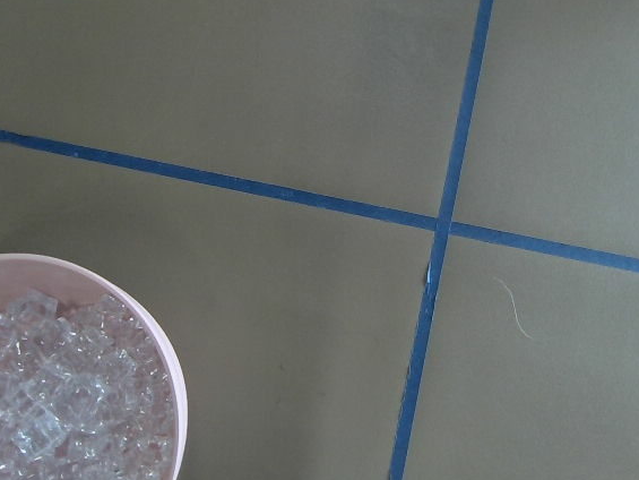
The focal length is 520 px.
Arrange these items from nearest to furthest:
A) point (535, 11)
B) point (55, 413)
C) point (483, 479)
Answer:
point (55, 413)
point (483, 479)
point (535, 11)

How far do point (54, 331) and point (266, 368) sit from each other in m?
0.145

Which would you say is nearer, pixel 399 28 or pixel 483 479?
pixel 483 479

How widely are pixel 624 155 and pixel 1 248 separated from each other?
480mm

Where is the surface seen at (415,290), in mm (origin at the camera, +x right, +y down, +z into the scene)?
(71, 37, 387)

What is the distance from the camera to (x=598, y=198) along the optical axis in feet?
1.265

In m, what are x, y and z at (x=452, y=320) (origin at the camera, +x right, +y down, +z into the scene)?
(0.098, 0.059, 0.383)

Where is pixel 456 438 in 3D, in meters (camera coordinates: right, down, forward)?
(0.098, 0.142, 0.375)

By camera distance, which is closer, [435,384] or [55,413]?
[55,413]

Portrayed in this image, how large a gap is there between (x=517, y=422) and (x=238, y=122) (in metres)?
0.304

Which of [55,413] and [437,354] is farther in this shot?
[437,354]

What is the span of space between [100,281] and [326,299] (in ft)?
0.517

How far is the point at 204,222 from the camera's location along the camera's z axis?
0.401 metres

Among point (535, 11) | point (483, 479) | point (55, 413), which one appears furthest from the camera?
point (535, 11)

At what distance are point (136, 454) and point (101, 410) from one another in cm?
3.6

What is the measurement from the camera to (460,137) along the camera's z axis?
39.6 centimetres

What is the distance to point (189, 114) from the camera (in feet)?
1.347

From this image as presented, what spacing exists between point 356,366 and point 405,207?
123 millimetres

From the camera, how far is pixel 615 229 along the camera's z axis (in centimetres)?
38.3

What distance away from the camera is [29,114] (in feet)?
1.372

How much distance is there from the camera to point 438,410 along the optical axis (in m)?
0.377

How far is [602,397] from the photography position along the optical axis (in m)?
0.372

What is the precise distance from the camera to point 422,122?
399 mm
